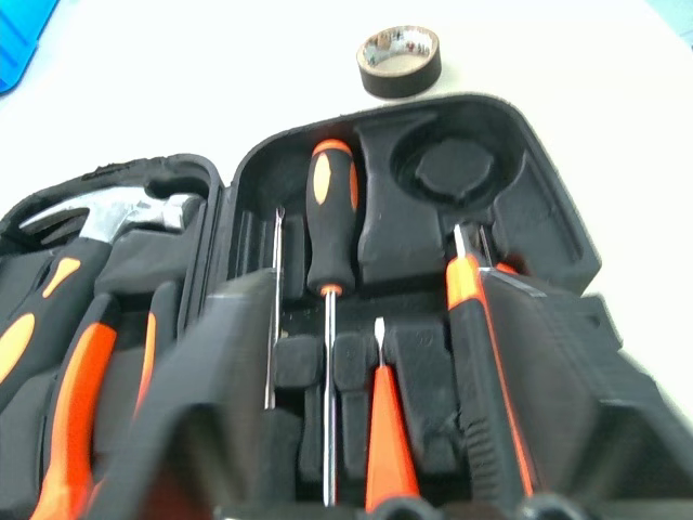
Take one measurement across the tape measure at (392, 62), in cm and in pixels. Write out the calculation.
Actual size ≈ 4.8 cm
Edge pixels: (359, 68), (439, 55)
Size in the image = √((439 − 359)² + (68 − 55)²) = 81 px
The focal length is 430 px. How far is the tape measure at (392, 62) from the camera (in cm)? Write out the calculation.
Distance from the camera = focal length × actual size ÷ size in the image = 430 × 4.8 ÷ 81 = 25.5 cm
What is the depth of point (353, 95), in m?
0.269
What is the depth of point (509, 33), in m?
0.267
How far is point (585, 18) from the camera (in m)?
0.257
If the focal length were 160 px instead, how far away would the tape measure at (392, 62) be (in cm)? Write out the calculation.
Distance from the camera = focal length × actual size ÷ size in the image = 160 × 4.8 ÷ 81 = 9.5 cm
